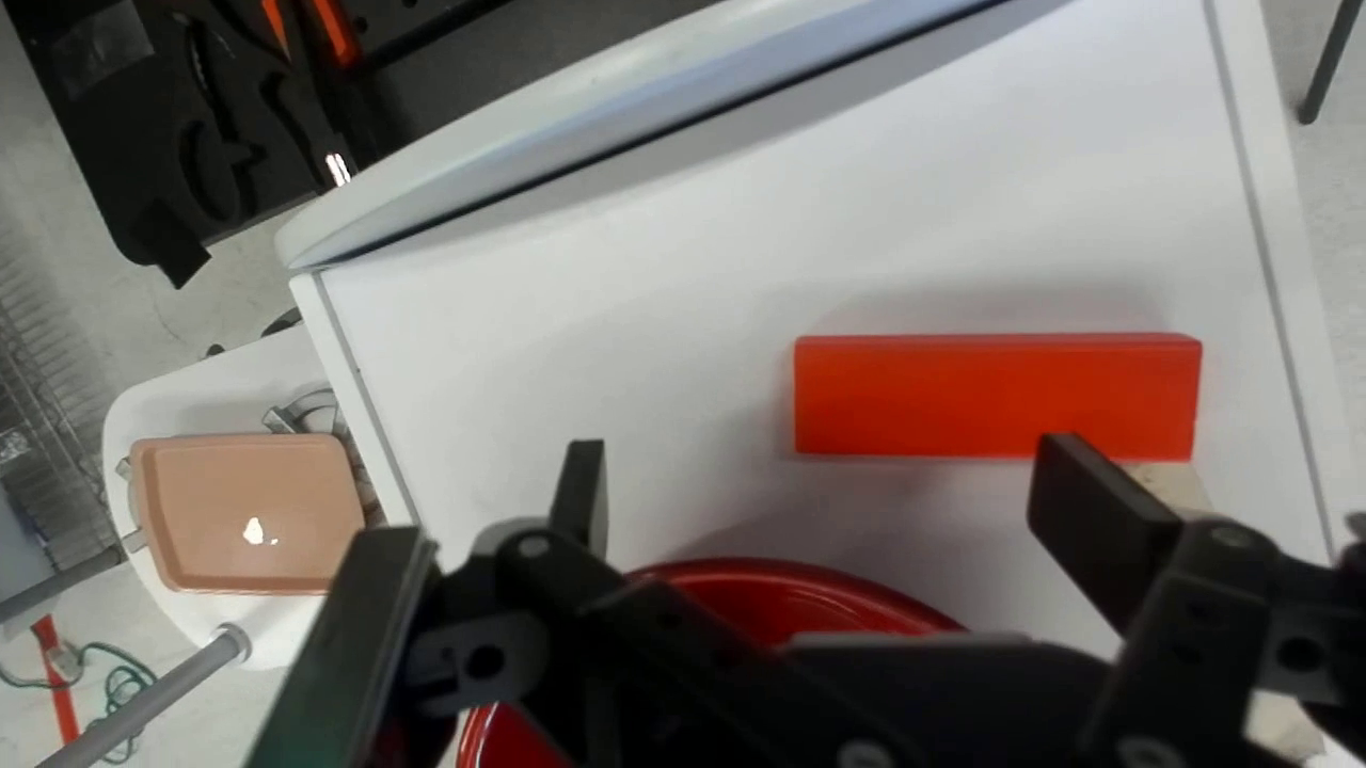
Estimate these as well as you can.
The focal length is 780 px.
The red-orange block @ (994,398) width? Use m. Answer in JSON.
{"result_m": 0.031}
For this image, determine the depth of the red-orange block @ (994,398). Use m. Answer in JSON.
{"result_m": 0.193}
